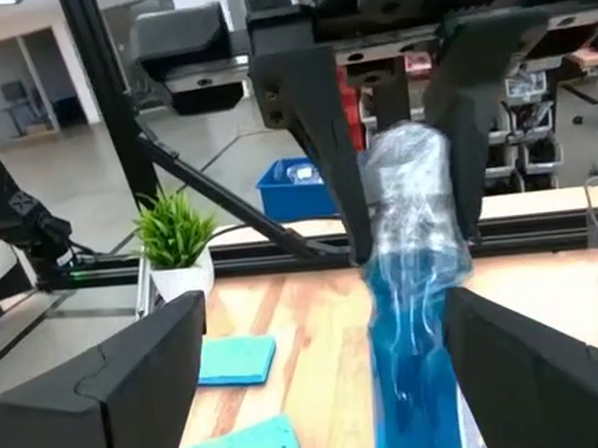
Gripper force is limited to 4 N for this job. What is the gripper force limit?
4 N
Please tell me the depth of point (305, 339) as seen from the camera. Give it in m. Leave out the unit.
0.525
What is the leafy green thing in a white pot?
It is a small potted plant, possibly artificial.
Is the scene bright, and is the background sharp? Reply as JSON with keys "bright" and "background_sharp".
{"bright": true, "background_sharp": false}
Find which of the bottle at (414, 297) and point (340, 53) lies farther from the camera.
point (340, 53)
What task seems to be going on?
Two grippers handling a clear and blue bottle-like object, perhaps a handover
